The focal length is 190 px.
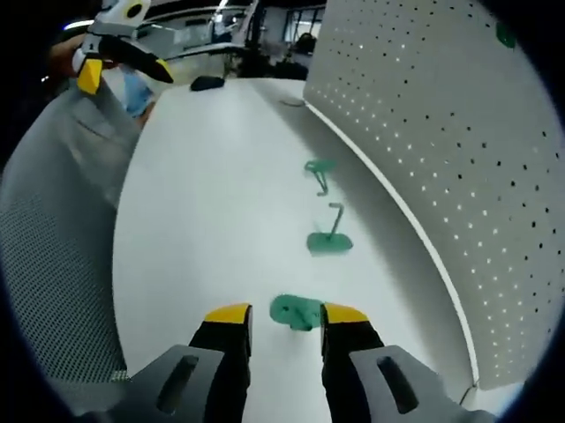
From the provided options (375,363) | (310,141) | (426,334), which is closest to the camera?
(375,363)

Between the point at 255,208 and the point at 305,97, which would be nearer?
the point at 255,208

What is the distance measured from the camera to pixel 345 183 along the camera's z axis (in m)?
0.238

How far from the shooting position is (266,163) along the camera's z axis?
23.2 cm

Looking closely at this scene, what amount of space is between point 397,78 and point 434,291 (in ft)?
0.925

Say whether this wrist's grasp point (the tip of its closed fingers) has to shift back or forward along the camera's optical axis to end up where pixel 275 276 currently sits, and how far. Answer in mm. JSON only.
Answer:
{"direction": "forward", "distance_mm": 26}

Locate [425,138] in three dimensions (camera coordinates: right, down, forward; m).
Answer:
(0.172, -0.098, 0.167)

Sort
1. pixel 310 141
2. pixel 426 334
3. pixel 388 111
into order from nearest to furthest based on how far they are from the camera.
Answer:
1. pixel 426 334
2. pixel 388 111
3. pixel 310 141

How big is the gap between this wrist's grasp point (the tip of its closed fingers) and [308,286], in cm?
2.6

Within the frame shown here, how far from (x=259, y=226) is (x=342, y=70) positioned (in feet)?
1.002

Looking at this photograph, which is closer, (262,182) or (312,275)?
(312,275)

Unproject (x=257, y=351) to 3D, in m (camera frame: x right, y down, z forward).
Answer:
(-0.022, 0.101, 0.115)

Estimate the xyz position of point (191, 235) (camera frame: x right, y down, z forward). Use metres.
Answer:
(-0.089, 0.017, 0.159)

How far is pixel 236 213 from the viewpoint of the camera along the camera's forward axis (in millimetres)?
182

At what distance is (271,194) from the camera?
20.3cm

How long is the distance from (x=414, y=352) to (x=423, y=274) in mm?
96

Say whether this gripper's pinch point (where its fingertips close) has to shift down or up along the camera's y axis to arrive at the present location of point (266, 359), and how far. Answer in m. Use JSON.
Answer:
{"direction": "down", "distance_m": 0.052}

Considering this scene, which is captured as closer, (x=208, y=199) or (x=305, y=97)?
(x=208, y=199)

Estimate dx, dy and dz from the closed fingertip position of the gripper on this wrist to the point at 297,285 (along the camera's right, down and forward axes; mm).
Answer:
(-2, 2, 24)

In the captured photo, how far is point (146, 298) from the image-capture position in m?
0.116

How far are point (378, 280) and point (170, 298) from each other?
0.193m

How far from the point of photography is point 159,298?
120 millimetres

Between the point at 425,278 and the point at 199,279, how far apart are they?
0.247m

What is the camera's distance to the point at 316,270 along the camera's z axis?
16.3cm

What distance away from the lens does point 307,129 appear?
1.002ft

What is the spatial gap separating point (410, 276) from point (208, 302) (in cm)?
21.0

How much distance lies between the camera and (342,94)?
10.73 inches
